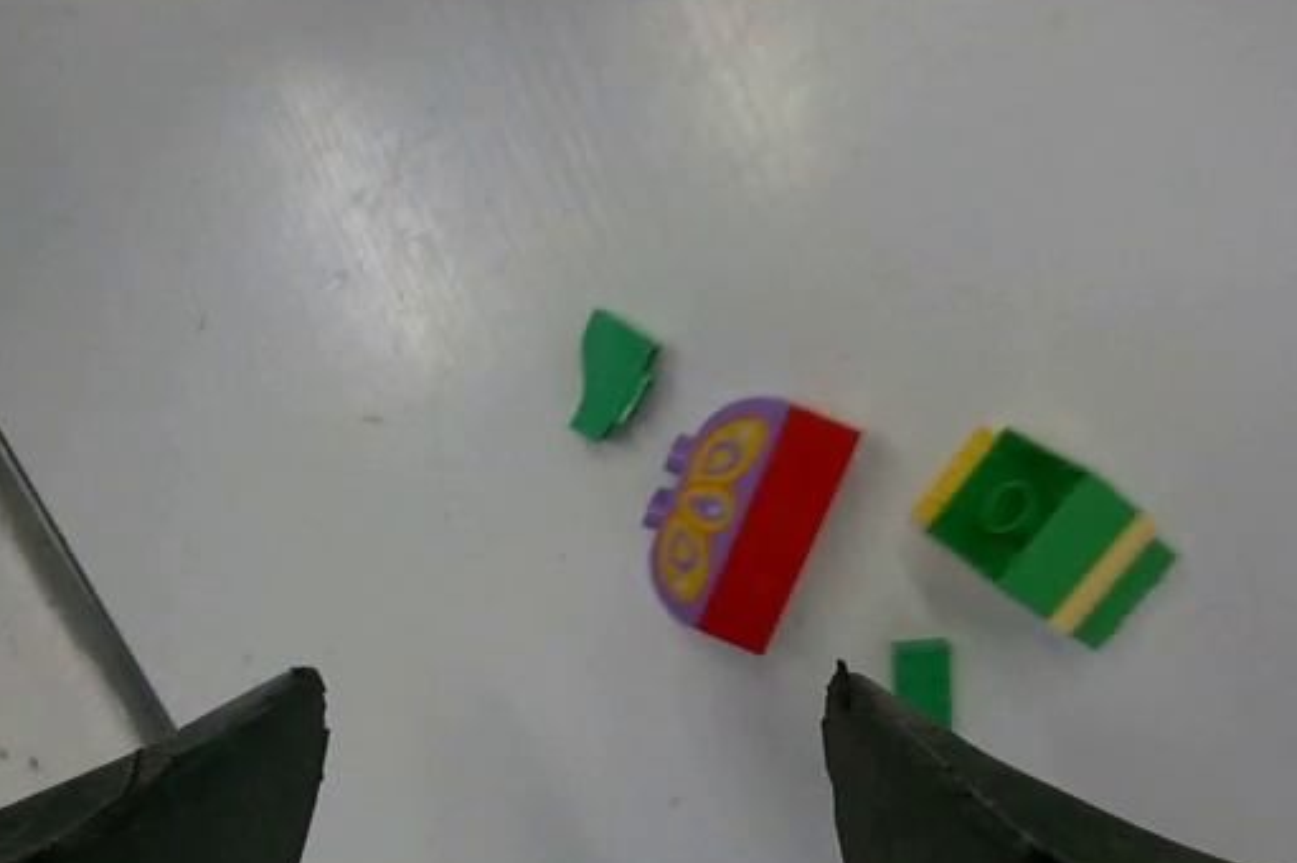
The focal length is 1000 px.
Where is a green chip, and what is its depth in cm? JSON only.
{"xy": [612, 376], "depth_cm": 26.8}
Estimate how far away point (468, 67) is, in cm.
26.9
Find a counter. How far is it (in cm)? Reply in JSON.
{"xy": [359, 244], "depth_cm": 28.3}
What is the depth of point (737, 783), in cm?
30.2
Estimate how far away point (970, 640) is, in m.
0.285
